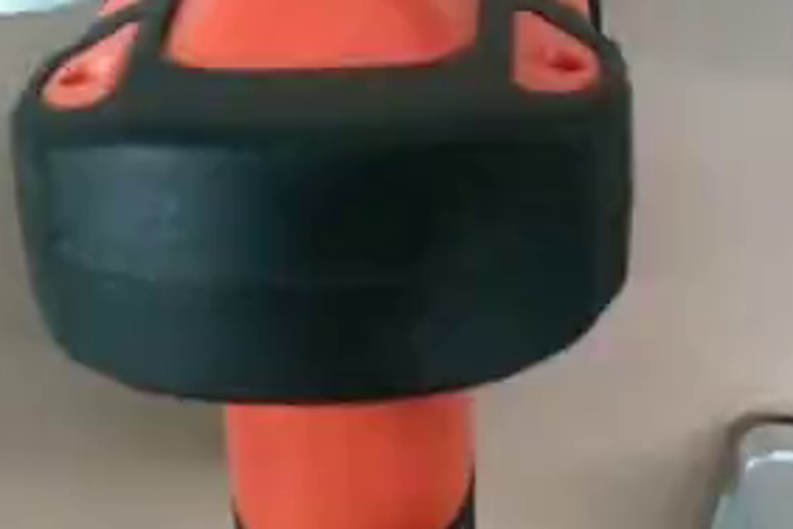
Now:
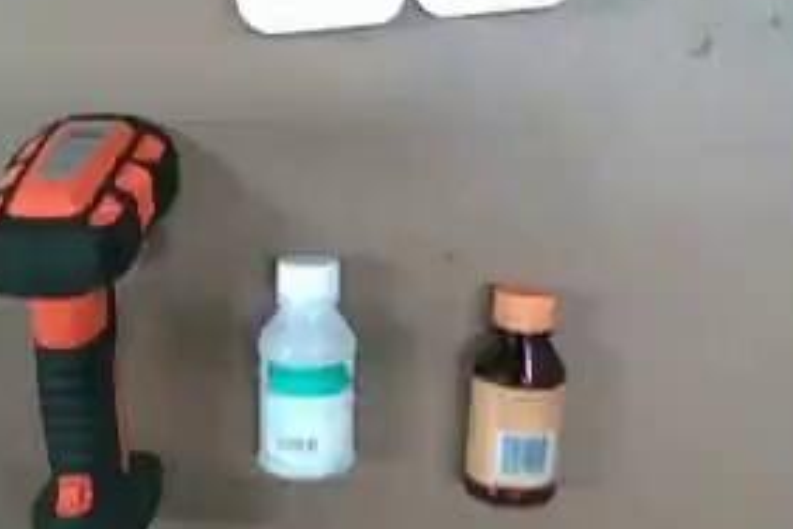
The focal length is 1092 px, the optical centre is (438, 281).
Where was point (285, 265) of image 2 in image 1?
out of view
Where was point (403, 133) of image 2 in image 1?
out of view
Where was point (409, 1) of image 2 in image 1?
out of view
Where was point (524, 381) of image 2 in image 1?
out of view
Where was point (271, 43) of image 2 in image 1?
out of view
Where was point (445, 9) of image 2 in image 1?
out of view
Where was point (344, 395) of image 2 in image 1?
out of view
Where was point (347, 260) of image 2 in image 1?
out of view
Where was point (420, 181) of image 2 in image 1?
out of view
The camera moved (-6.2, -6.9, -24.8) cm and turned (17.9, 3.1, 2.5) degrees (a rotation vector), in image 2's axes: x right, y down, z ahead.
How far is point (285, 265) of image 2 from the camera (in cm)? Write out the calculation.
Same point in image 1: out of view, so can't triangulate
Estimated depth: about 49.5 cm
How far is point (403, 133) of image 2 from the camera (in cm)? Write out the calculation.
Same point in image 1: out of view, so can't triangulate
Estimated depth: about 50.9 cm
